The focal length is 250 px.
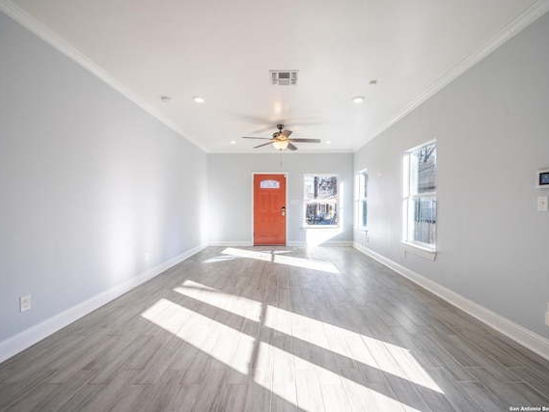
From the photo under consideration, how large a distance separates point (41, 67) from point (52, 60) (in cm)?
16

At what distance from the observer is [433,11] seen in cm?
201

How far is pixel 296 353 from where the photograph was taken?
200 centimetres

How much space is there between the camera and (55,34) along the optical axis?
2.39 m

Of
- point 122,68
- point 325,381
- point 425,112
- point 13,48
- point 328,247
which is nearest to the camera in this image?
point 325,381

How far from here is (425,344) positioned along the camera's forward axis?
82.3 inches

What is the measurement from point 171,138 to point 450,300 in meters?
5.15

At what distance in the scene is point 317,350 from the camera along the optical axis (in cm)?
204

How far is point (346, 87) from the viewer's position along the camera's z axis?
10.9 ft

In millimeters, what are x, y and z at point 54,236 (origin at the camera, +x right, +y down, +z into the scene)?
(-2025, 286, 2424)

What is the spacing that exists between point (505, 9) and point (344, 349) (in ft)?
9.92

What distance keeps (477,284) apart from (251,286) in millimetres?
2713

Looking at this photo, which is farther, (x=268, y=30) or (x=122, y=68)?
(x=122, y=68)

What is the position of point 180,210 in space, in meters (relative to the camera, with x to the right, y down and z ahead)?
(-1.95, 0.10, 5.41)

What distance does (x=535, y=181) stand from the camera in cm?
196

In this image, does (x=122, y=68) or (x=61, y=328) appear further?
(x=122, y=68)

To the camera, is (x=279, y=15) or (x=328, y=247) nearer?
(x=279, y=15)

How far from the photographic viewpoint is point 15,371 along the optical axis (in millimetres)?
1856

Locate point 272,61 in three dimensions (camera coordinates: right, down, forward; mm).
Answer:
(-16, -1566, 2753)

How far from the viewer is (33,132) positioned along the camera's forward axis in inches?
87.9

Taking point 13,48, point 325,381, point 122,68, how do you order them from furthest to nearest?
point 122,68, point 13,48, point 325,381

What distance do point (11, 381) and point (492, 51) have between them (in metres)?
4.70

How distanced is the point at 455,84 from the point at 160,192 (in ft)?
14.9
